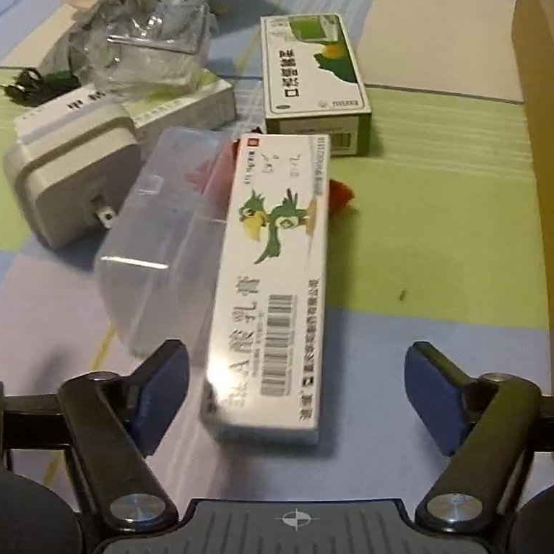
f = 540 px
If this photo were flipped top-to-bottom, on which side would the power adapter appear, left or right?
Left
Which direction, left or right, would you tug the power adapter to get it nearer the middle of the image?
Right
